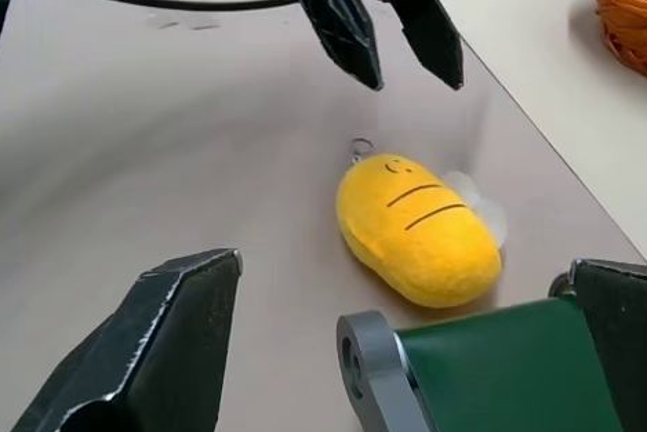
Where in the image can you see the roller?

[380, 392]

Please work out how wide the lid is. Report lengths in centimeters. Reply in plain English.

I can't tell, because I don't see any lid.

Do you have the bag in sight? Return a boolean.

false

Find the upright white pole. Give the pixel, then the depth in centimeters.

There isn't an upright white pole in this view.

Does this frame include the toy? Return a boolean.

true

